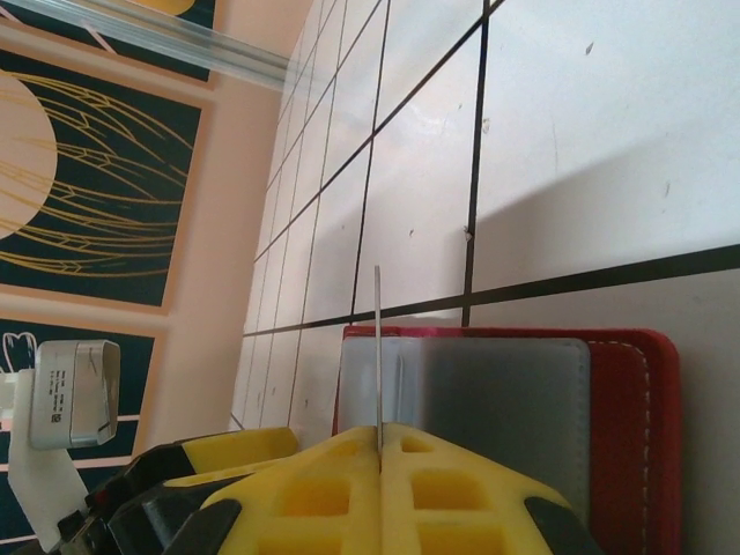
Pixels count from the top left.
the depth at the spot at pixel (306, 231), in inches? Answer: 14.0
Quick one: depth of the spot at pixel (509, 479), in inches? Answer: 2.6
how far away is the spot at pixel (346, 246) from the spot at pixel (286, 363)
Measure in inches. Answer: 5.1
